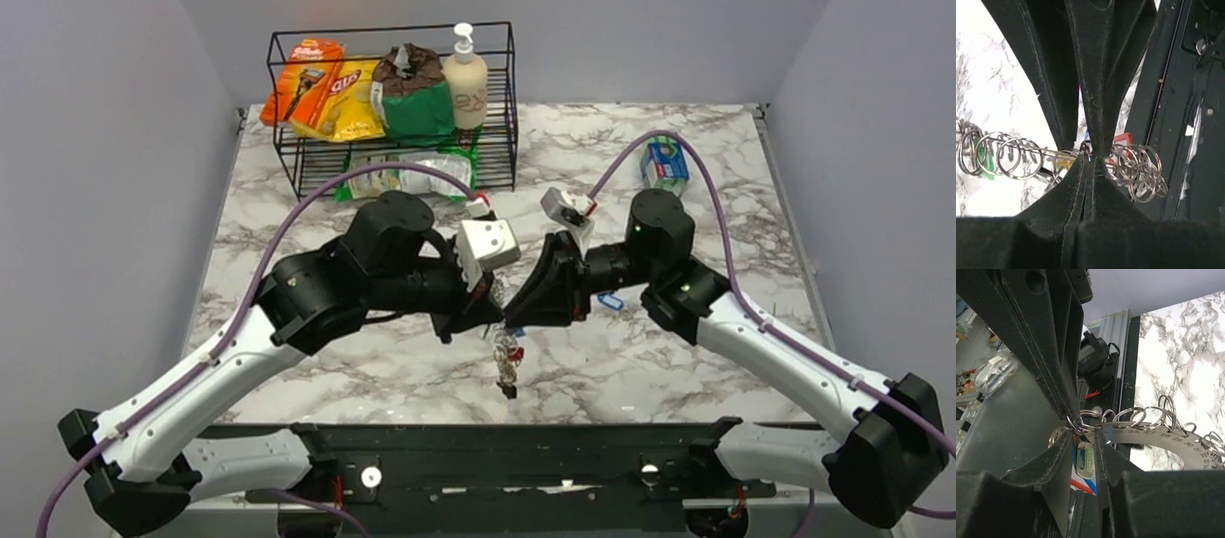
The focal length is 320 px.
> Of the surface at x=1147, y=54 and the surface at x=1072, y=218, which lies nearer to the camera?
It looks like the surface at x=1072, y=218 is nearer.
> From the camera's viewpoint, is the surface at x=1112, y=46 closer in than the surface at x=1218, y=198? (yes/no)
yes
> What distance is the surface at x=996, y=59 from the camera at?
It's 44.5 centimeters away.
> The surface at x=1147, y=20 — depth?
Depth: 15.7 centimeters.
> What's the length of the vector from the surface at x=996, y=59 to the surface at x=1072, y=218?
Roughly 40.7 centimeters in a straight line.
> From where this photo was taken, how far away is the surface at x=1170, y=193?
I'd estimate 44.4 centimeters.
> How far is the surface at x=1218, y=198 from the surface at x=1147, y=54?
Somewhere around 23.2 centimeters.
